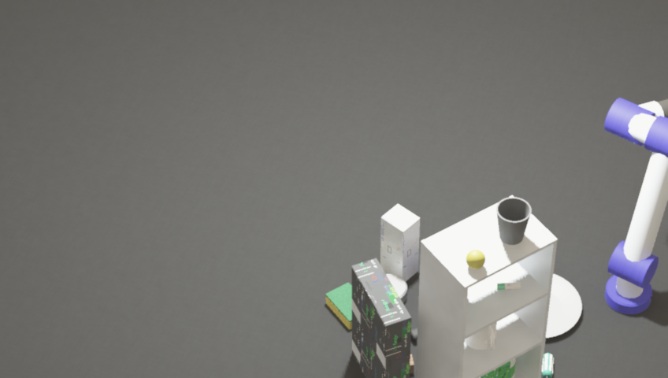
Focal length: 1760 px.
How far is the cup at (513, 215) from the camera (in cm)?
359.5
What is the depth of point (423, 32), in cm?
482.0
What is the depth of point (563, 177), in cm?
442.1
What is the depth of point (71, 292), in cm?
416.7
